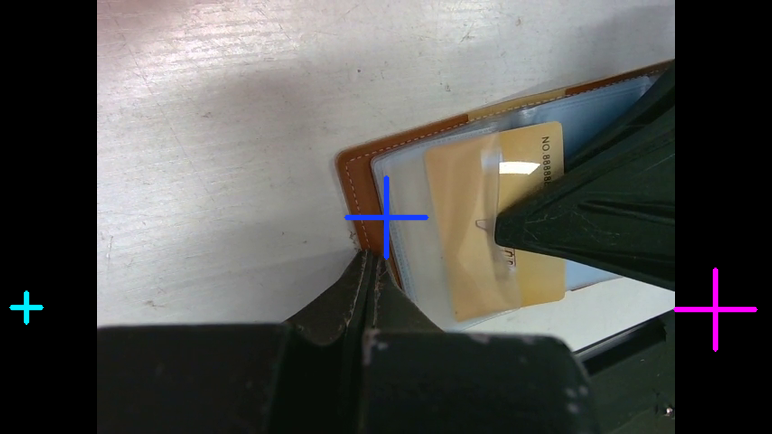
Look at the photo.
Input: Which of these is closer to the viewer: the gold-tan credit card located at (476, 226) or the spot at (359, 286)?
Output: The spot at (359, 286), I think.
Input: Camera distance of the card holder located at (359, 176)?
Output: 13.8 centimeters or so.
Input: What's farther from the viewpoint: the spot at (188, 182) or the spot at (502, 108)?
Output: Probably the spot at (502, 108).
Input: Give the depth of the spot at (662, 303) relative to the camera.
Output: 24.8 centimeters.
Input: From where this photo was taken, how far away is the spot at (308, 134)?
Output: 12.8 centimeters from the camera.
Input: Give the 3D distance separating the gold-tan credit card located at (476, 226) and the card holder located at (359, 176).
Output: Roughly 5.7 centimeters in a straight line.
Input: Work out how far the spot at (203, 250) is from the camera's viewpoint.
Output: I'd say 12.8 centimeters.
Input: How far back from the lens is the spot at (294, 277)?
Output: About 14.5 centimeters.
